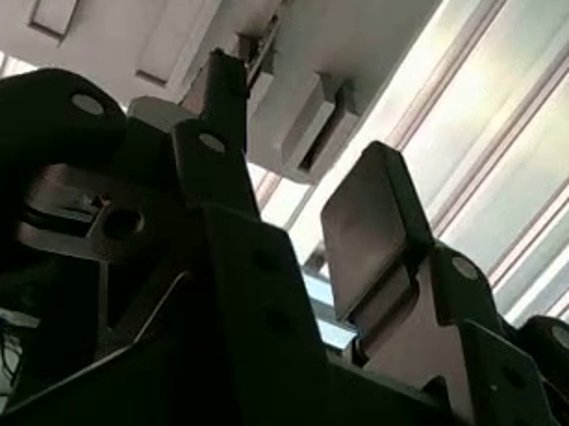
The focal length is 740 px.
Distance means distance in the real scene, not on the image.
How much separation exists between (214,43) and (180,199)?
18.9 cm

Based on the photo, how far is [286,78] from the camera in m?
0.291

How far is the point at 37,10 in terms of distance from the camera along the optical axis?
0.868 feet

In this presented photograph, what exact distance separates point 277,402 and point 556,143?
27.2 centimetres

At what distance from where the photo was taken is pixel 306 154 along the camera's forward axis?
29.2 centimetres

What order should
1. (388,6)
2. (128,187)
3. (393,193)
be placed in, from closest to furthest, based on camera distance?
(128,187)
(393,193)
(388,6)

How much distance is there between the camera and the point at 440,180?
0.326m

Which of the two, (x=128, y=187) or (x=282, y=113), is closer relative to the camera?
(x=128, y=187)

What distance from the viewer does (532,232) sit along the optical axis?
0.342 metres

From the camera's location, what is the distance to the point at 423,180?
0.326 metres

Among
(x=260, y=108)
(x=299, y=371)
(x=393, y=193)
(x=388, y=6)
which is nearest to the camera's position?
(x=299, y=371)

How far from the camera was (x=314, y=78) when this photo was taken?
290mm

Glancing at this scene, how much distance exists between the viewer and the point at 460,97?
0.303 meters

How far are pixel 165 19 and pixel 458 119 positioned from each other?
5.02 inches

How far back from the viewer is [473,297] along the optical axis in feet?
0.404

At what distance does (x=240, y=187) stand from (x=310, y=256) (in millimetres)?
246

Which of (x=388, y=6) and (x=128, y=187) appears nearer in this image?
(x=128, y=187)

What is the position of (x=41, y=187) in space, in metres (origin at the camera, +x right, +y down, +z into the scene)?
(-0.034, -0.003, 0.100)

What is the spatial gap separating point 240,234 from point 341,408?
2.8 cm

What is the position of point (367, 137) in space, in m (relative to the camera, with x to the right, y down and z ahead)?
(0.035, -0.032, 0.314)

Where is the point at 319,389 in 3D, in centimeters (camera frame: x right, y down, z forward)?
(0.4, 1.9, 7.9)

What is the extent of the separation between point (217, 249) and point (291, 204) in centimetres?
24.2
